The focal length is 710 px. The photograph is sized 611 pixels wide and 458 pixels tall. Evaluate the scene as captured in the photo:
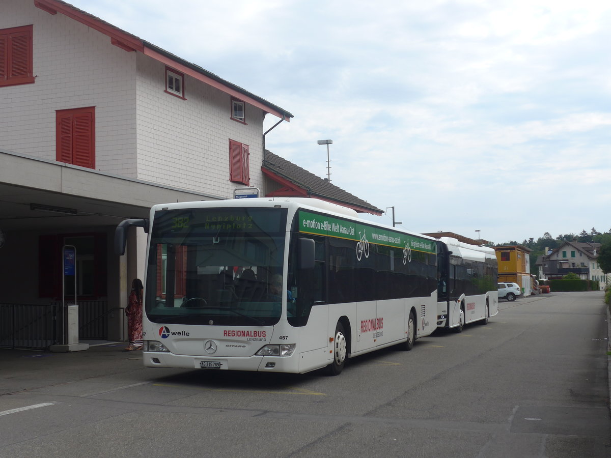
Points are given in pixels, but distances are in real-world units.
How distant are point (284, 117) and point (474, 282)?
9.26 meters

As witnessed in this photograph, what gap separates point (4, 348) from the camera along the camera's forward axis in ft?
58.4

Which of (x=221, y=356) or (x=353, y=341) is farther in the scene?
(x=353, y=341)

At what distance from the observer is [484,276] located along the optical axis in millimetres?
27281

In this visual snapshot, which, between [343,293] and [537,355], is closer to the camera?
[343,293]

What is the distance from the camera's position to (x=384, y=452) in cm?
647

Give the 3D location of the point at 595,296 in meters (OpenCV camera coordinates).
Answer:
(29.04, 6.79, 71.44)

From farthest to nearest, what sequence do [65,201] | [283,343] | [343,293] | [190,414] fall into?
1. [65,201]
2. [343,293]
3. [283,343]
4. [190,414]

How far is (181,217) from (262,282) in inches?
66.4

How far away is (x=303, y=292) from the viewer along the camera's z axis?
34.2 feet

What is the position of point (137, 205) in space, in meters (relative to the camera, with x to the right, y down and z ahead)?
(-3.64, -0.50, 15.50)

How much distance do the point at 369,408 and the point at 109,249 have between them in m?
12.4

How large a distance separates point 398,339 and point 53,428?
30.2 ft

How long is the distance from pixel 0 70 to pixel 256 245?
15154mm

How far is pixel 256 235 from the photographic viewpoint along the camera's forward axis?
10344 mm

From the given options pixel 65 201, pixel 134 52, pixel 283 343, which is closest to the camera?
pixel 283 343

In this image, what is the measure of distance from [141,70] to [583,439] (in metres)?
16.4

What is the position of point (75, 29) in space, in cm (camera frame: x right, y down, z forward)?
(-673, -584, 2088)

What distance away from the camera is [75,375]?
12.4 metres

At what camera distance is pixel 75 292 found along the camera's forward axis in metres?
16.5

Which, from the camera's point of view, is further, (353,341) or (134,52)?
(134,52)

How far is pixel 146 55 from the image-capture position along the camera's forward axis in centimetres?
1994

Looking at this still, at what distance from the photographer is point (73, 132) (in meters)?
20.6
